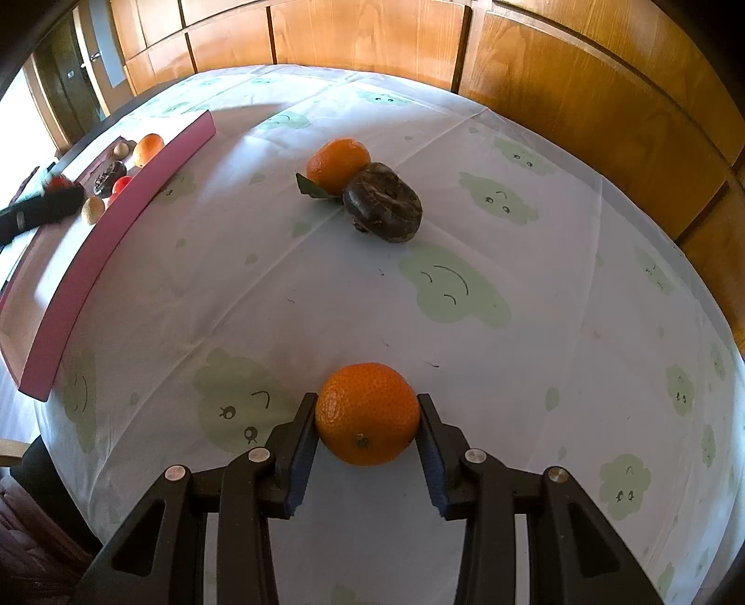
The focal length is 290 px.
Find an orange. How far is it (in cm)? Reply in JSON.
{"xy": [367, 414], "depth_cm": 9.1}
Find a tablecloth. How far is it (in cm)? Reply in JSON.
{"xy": [466, 279], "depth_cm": 15.4}
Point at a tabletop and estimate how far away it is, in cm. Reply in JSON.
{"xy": [512, 261], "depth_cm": 16.2}
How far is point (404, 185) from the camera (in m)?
0.149
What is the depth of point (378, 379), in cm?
9.9
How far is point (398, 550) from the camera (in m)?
0.096
